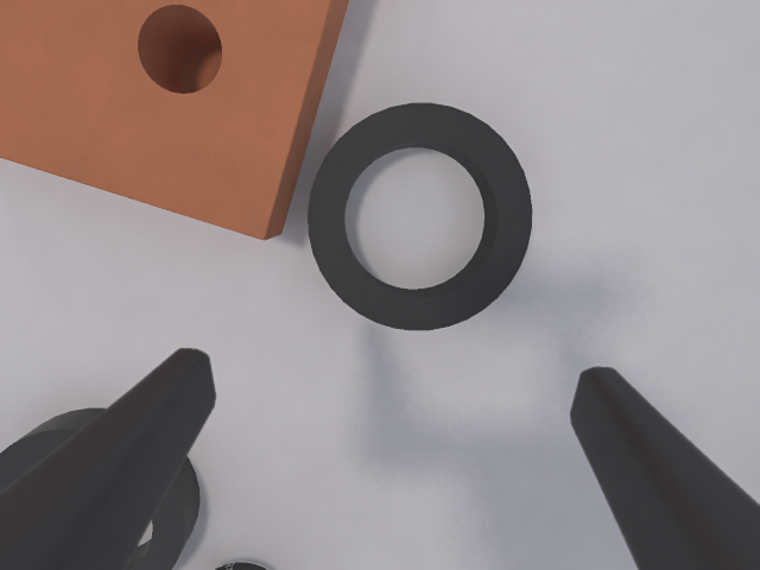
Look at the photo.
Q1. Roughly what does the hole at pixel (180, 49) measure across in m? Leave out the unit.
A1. 0.03

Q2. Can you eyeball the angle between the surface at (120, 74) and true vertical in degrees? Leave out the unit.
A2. 90

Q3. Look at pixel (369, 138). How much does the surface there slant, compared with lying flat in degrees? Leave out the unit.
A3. 0

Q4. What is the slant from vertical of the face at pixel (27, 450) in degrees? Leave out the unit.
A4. 90

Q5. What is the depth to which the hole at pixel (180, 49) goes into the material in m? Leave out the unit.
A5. 0.04

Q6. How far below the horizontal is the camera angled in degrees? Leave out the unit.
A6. 80

